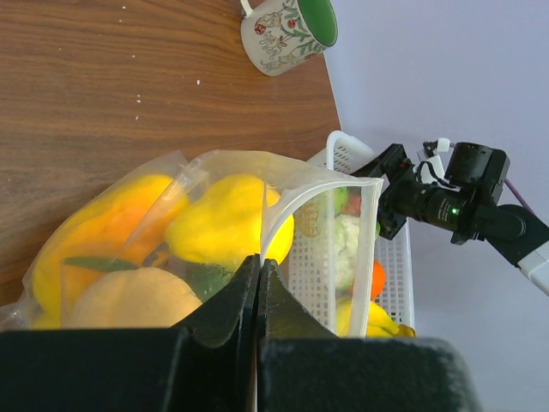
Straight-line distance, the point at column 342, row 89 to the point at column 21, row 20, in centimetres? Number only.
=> 59.0
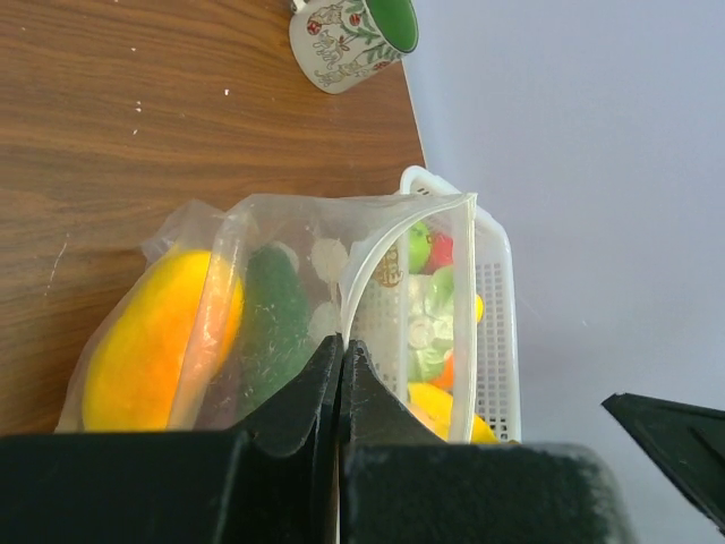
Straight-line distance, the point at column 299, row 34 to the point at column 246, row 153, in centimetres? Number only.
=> 16.5
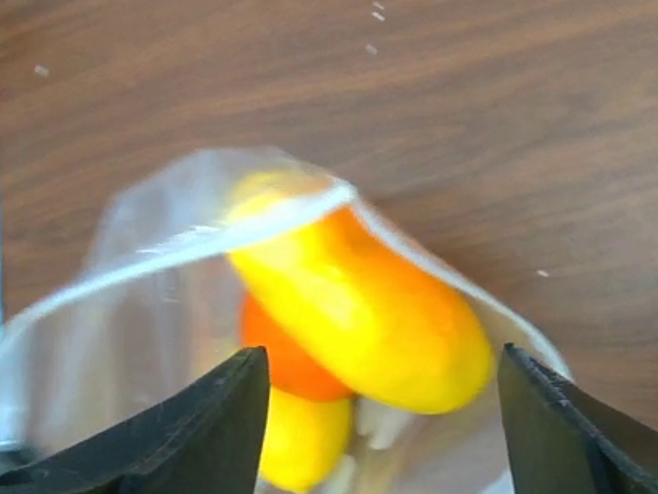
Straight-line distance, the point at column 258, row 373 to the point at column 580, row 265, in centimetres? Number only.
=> 23.7
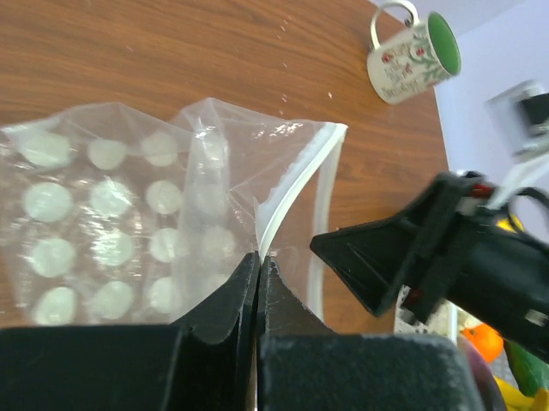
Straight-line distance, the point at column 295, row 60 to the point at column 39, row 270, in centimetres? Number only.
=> 37.8
